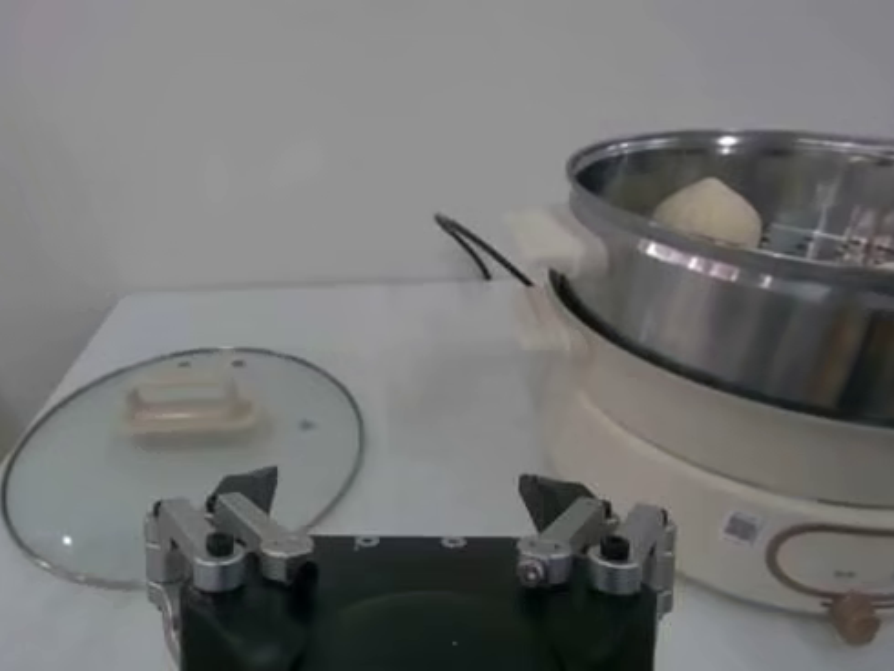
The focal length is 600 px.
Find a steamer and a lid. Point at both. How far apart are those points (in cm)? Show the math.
Steamer: at (767, 276), depth ≈ 27.0 cm
Lid: at (185, 447), depth ≈ 49.1 cm
Difference across the image ≈ 35.1 cm
Depth difference = 49.1 − 27.0 = 22.1 cm
Straight-line distance = √(difference across the image² + depth difference²) = √(35.1² + 22.1²) = 41.5 cm
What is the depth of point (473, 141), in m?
0.68
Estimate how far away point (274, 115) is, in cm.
65.6
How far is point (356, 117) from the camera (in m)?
0.66
